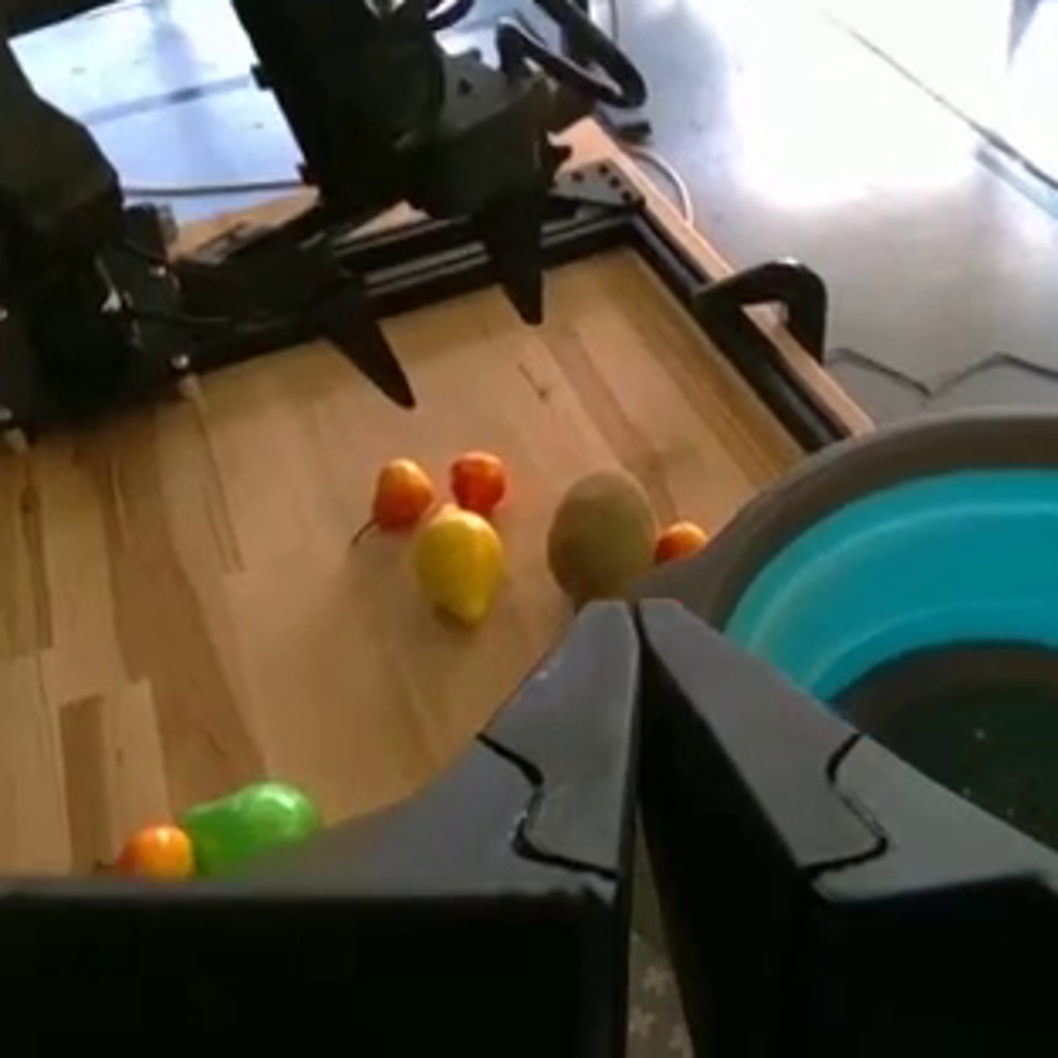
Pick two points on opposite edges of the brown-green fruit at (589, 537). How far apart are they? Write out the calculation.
Real span ≈ 5.0 cm
Edge pixels: (549, 537), (654, 537)
Span in pixels = 654 − 549 = 105 px
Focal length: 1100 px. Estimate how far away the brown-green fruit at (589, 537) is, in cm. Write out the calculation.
Depth = focal length × real span / span in pixels = 1100 × 5.0 / 105 = 52.4 cm
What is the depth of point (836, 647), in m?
0.318
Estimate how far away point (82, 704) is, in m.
0.525
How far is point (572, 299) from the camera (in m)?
0.725
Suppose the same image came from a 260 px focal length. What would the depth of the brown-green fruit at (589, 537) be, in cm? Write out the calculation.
Depth = focal length × real span / span in pixels = 260 × 5.0 / 105 = 12.4 cm
